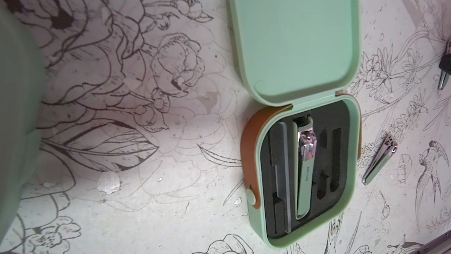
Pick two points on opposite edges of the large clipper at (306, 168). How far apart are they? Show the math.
Real size: about 8.2 cm
Endpoints: (306, 215), (307, 116)
Size in the image = sqrt((307 - 306)^2 + (215 - 116)^2) = 99 px
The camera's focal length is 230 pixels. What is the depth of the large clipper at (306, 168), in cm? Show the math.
Distance = focal length * real size / size in the image = 230 * 8.2 / 99 = 19.1 cm
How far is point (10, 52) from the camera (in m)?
0.076
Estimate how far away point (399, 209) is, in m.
0.320
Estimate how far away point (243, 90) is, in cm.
15.3
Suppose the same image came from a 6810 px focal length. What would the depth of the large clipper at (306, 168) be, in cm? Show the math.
Distance = focal length * real size / size in the image = 6810 * 8.2 / 99 = 564.1 cm
